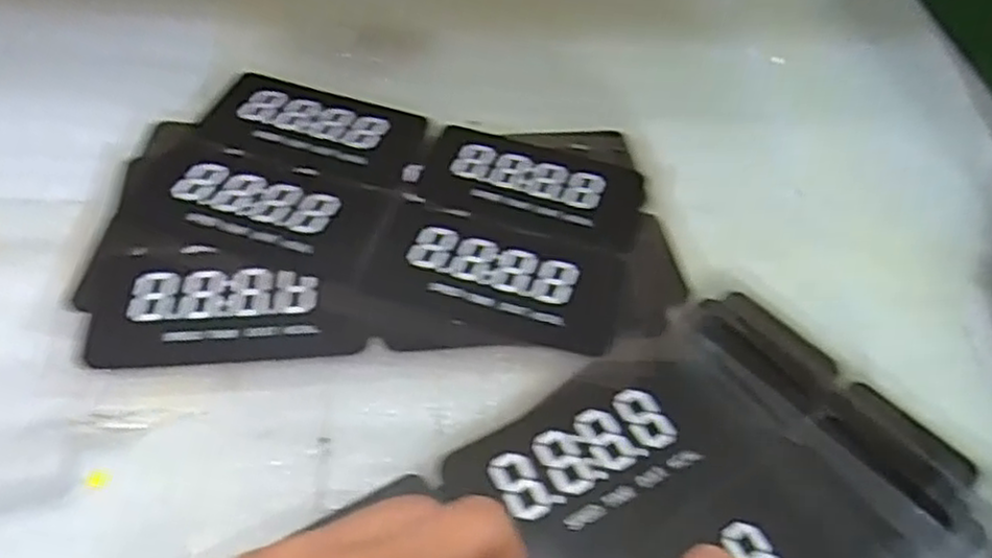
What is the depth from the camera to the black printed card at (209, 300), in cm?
32.3
